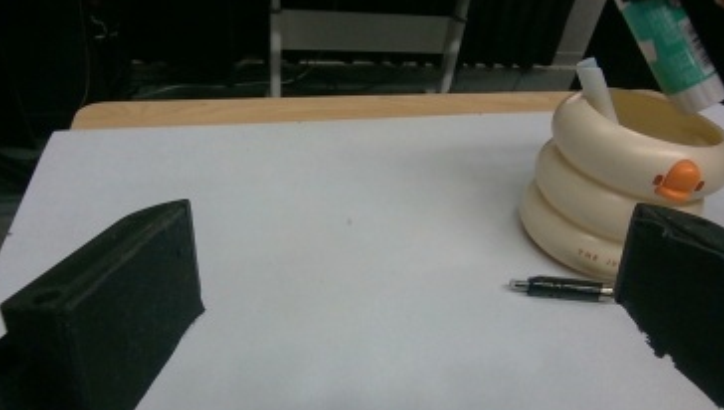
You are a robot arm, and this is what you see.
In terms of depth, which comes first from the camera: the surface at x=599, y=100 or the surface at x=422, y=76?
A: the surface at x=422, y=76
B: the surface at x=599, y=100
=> B
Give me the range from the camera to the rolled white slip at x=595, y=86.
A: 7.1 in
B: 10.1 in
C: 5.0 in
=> B
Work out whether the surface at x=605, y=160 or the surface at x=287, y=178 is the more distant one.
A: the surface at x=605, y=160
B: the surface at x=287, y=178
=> B
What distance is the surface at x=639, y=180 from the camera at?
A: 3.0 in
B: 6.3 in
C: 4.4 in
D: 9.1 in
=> D
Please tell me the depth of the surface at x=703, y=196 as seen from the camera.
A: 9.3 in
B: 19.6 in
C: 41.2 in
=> A
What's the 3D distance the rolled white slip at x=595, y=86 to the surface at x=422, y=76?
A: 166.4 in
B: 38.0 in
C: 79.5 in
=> C
